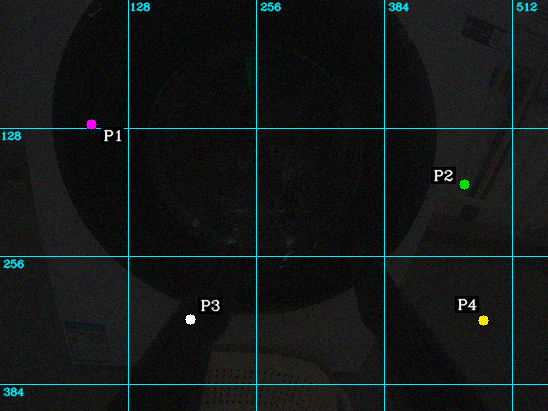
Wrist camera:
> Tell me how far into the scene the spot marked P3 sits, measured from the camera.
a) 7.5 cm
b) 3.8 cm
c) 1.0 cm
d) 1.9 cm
a
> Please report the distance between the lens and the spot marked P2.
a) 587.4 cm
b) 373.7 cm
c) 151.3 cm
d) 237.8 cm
c
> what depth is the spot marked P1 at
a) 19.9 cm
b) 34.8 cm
b
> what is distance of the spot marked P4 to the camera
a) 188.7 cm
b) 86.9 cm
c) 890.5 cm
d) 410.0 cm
b
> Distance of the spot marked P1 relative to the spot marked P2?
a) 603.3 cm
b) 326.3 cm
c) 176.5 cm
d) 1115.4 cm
c
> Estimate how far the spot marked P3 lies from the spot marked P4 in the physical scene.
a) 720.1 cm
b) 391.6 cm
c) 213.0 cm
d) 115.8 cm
d
